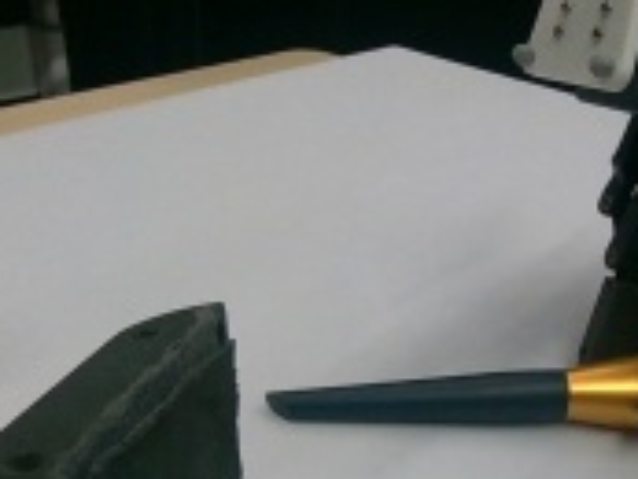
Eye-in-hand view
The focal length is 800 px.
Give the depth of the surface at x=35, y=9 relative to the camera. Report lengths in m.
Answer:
1.915 m
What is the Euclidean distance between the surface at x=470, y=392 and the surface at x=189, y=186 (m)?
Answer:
0.229 m
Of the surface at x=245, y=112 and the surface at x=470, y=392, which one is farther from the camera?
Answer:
The surface at x=245, y=112
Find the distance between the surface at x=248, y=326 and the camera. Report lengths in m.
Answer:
0.317 m
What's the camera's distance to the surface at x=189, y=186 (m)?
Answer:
0.439 m
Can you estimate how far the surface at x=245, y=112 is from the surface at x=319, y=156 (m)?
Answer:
0.089 m
